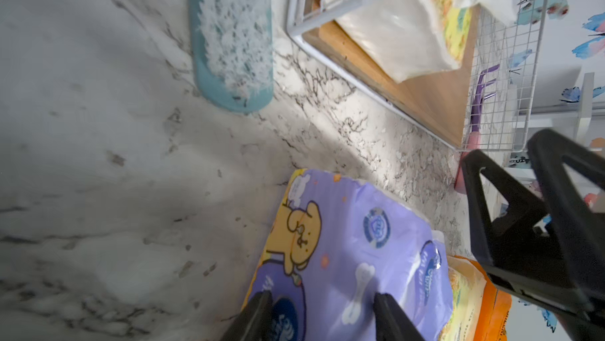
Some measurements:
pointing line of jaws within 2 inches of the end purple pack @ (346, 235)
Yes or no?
yes

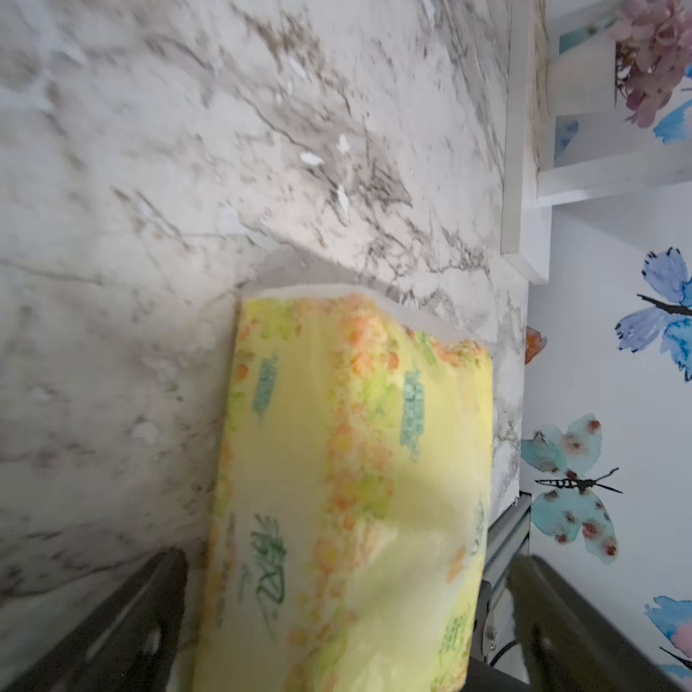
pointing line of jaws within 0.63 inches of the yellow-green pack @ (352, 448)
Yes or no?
no

